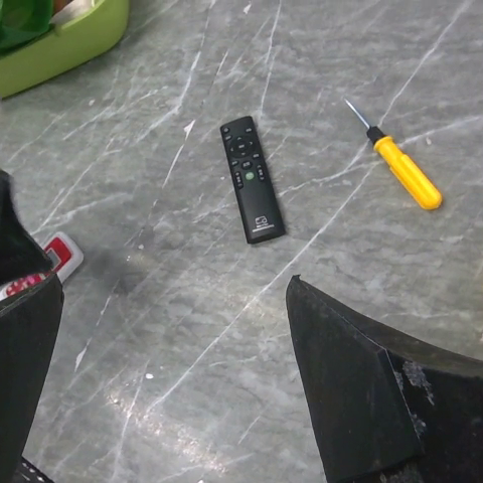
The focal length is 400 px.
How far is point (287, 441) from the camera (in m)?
0.332
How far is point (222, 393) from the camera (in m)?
0.365
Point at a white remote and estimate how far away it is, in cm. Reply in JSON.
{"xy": [65, 256], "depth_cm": 47.0}
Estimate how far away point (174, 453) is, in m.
0.361
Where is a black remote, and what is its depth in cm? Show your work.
Position in the image: (261, 213)
Edges: (233, 184), (269, 175)
Size in the image = √((269 - 233)² + (184 - 175)²) = 37 px
Real size ≈ 3.8 cm
Depth = focal length · real size / size in the image = 400 · 3.8 / 37 = 41.1 cm
